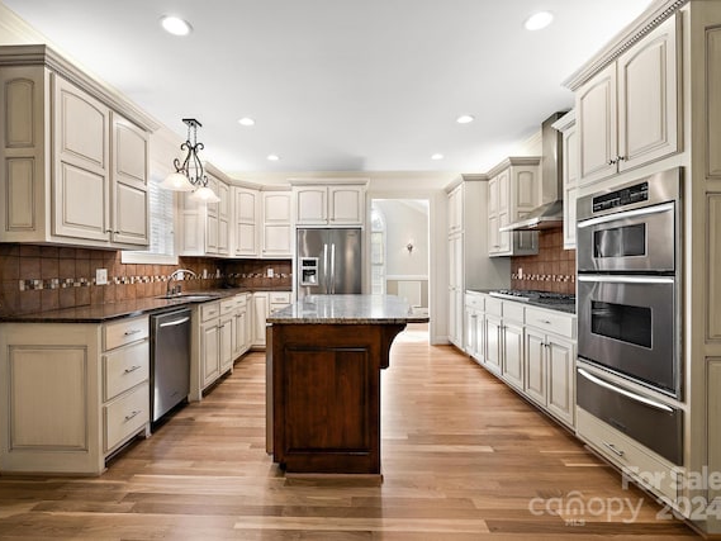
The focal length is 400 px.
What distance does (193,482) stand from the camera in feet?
7.27

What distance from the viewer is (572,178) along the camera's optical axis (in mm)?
3319

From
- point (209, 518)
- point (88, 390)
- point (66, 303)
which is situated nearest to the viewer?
point (209, 518)

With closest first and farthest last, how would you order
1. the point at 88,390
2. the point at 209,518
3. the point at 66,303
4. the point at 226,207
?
the point at 209,518 → the point at 88,390 → the point at 66,303 → the point at 226,207

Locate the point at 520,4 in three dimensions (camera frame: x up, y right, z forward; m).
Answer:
(1.54, 0.92, 2.35)

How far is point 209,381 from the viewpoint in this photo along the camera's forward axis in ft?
12.4

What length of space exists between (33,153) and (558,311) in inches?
138

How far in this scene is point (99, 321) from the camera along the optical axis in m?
2.22

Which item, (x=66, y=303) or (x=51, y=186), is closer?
(x=51, y=186)

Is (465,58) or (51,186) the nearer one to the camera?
(51,186)

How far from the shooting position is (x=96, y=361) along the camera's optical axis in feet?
7.33

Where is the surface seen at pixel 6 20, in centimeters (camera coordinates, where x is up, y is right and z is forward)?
(149, -211, 231)

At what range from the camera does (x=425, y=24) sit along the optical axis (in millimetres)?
2521

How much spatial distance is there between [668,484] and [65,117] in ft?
12.3

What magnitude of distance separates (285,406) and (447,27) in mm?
2531

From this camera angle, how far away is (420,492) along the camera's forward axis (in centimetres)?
216

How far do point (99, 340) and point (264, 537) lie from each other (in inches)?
55.5

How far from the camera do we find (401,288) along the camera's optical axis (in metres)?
10.2

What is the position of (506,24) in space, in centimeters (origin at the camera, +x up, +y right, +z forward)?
(154, 91, 254)

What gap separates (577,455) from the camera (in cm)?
261

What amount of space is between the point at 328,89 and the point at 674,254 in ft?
8.85

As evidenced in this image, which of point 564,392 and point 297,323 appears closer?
point 297,323

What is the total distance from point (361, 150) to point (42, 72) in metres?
3.44
